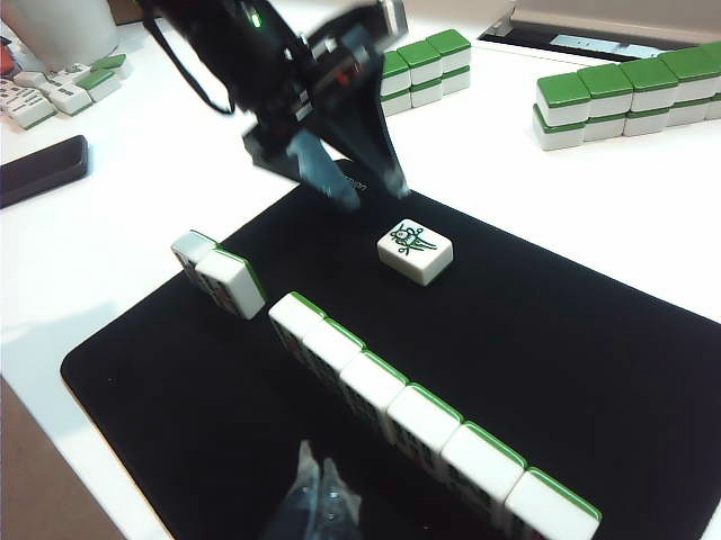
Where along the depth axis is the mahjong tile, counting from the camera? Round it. 0.35 m
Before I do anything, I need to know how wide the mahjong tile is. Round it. 0.05 m
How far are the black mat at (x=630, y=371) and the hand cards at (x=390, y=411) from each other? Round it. 0.14 m
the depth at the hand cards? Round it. 0.25 m
